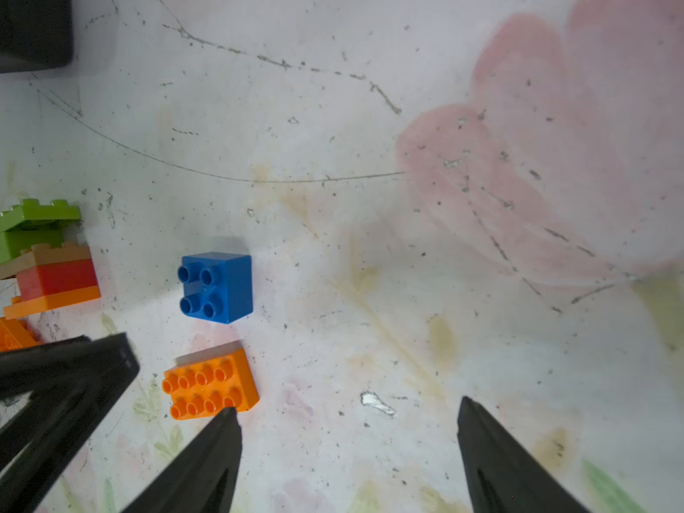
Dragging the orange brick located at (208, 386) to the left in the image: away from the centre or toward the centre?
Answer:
Away from the centre.
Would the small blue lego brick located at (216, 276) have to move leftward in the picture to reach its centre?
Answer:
No.
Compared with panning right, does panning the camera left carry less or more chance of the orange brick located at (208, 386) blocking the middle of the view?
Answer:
More.
